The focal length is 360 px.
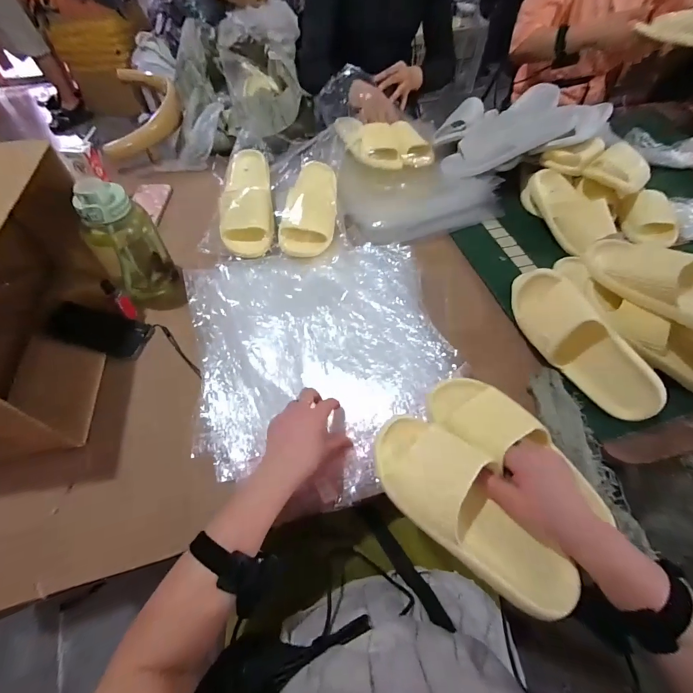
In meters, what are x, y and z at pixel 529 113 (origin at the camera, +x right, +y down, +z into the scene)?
(0.434, -0.552, 0.849)

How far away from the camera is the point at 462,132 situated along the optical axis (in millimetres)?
894

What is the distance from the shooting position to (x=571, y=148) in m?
0.832

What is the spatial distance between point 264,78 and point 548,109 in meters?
0.818

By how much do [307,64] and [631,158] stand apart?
3.101 feet

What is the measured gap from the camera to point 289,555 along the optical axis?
0.551 meters

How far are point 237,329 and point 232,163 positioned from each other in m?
0.407

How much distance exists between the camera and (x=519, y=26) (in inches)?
45.34

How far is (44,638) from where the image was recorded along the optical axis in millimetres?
961

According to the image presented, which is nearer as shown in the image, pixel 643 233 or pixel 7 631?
pixel 643 233

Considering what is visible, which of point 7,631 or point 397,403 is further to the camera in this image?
point 7,631

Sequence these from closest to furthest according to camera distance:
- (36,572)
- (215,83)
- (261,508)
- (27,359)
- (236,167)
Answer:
(261,508), (36,572), (27,359), (236,167), (215,83)

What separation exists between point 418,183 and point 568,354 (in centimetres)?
49.6

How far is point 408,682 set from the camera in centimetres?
29.4

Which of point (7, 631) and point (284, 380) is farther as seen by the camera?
point (7, 631)

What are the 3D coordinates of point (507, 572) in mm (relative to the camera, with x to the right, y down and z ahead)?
(163, 229, 363)

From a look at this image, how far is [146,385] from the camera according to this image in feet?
2.212

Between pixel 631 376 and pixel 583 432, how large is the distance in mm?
105

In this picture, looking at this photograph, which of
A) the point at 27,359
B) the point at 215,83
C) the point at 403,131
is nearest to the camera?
the point at 27,359

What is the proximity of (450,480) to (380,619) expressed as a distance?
0.185 meters

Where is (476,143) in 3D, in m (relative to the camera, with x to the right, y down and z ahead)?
(0.314, -0.489, 0.862)

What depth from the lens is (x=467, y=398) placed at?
45.2 cm

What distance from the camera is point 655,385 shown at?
502 millimetres
